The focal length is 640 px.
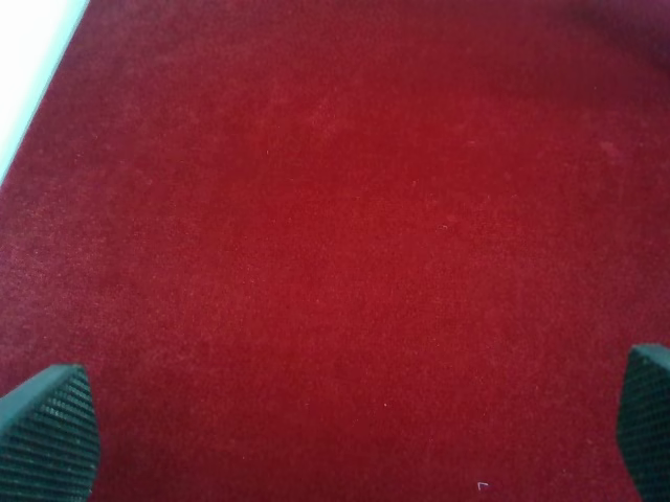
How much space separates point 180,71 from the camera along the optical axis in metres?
0.508

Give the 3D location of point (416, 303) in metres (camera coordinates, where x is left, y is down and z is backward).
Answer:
(-0.048, 0.032, -0.395)

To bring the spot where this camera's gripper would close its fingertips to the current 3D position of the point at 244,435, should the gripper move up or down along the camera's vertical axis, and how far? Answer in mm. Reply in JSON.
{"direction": "down", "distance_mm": 73}

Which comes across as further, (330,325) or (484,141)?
(484,141)

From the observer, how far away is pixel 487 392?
0.364 metres

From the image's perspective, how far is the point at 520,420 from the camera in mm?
355

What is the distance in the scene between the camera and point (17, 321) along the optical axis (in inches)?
15.33

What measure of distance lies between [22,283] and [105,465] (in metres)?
0.134

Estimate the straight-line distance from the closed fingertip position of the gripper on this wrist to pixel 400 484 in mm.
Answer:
239

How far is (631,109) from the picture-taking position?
1.594ft

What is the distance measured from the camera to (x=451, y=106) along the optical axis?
1.599 ft

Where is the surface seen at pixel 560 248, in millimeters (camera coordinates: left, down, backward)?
(-144, -3, -417)

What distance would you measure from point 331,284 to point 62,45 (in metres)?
0.350

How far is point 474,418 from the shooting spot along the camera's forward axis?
1.169 ft

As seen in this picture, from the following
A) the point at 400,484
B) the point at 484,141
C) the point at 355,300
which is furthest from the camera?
the point at 484,141

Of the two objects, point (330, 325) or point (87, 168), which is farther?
point (87, 168)

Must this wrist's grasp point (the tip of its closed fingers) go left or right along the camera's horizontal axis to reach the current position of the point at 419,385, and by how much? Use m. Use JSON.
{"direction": "right", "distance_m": 0.043}

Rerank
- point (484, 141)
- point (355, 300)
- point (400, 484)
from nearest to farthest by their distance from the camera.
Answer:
1. point (400, 484)
2. point (355, 300)
3. point (484, 141)

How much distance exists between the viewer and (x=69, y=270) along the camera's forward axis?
1.343 ft

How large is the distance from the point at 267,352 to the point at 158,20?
1.058 ft

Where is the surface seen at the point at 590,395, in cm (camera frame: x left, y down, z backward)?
(-14.2, 8.1, -36.3)

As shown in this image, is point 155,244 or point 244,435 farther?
point 155,244

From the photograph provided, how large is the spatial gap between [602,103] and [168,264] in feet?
1.122

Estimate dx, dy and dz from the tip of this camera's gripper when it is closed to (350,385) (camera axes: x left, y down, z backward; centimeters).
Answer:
(-0.3, 4.9, -24.7)

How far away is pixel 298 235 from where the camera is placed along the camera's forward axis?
16.64 inches

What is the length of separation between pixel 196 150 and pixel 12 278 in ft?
0.488

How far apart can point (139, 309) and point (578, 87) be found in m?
0.364
